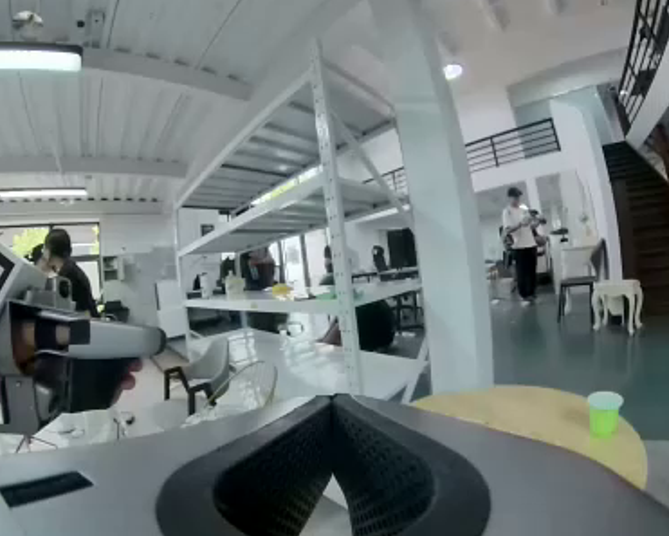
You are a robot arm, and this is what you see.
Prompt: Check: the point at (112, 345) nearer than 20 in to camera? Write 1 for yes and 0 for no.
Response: 1

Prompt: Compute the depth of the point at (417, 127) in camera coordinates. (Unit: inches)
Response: Roughly 43 in from the viewpoint.

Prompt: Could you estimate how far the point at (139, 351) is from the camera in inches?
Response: The depth is 8 in.

